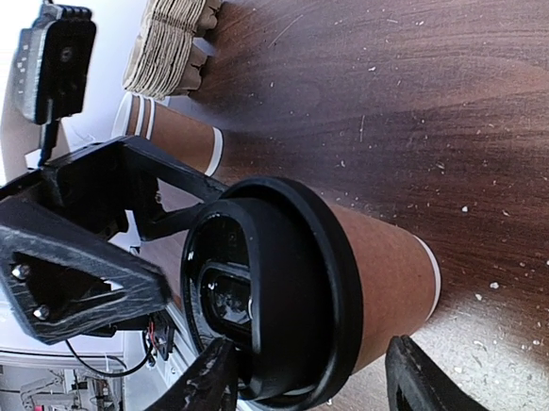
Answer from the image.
Q1. Within the frame, could more equal-width items be lined up side by side to the right of the cup than to its left?
A1. Yes.

Q2. First claim: the black lid is not nearer the camera than the cup. Second claim: the cup is not nearer the camera than the black lid. Which is mistaken, the first claim or the second claim?
A2. The first claim.

Q3. The cup lands on which side, right or left, if the image is flipped top-to-bottom?
A3. Left.

Q4. In a depth map where nearer surfaces are rendered brighter, which of the cup or the black lid would appear brighter?
A4. The black lid.

